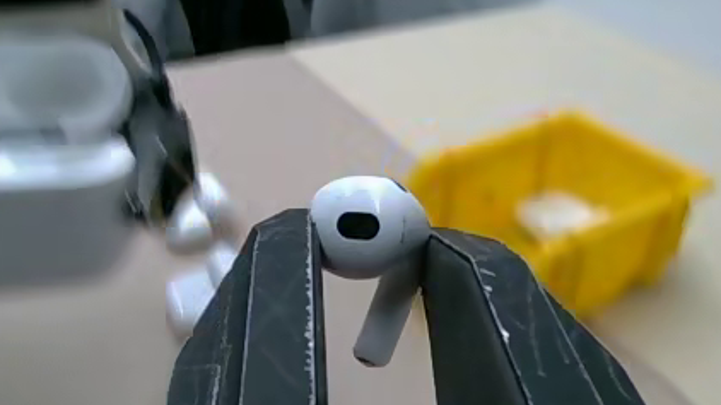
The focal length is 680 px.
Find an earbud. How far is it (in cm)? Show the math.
Location: (373, 226)
Edge pixels: (354, 178), (403, 327)
Size in pixels = √((403 - 354)² + (327 - 178)²) = 157 px
Physical size ≈ 2.4 cm
Depth = focal length · physical size / size in pixels = 680 · 2.4 / 157 = 10.4 cm
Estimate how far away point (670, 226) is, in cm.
39.0
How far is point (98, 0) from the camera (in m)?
0.201
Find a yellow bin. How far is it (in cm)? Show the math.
Location: (475, 187)
Edge pixels: (479, 143), (667, 261)
Size in pixels = √((667 - 479)² + (261 - 143)²) = 222 px
Physical size ≈ 13.2 cm
Depth = focal length · physical size / size in pixels = 680 · 13.2 / 222 = 40.4 cm
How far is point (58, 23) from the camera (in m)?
0.199
